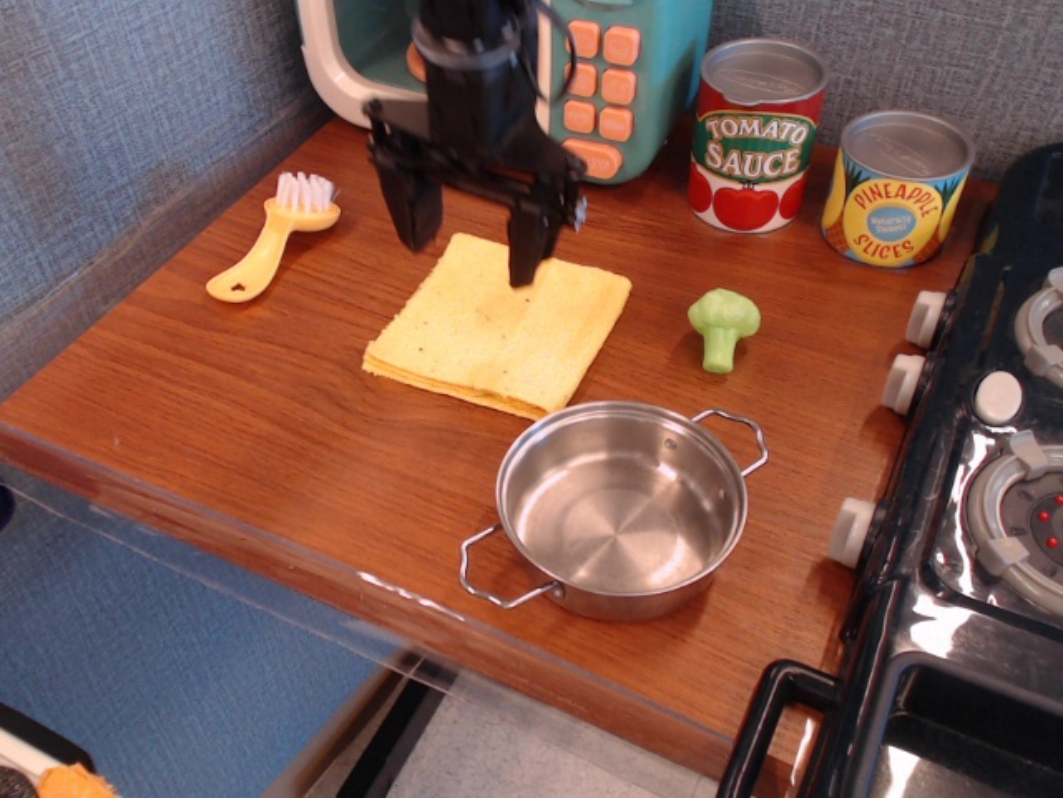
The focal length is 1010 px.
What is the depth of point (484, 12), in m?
0.36
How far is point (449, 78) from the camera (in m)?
0.39
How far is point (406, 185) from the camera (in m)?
0.44
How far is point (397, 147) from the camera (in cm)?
43.4
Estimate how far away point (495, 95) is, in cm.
39.4
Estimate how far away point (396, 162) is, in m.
0.43
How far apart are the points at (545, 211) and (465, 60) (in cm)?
7.1
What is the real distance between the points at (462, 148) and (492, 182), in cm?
2.2
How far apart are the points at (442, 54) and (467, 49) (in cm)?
1.0
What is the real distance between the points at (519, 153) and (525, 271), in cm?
5.4
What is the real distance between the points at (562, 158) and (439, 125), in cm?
5.1
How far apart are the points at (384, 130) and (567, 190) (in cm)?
8.9
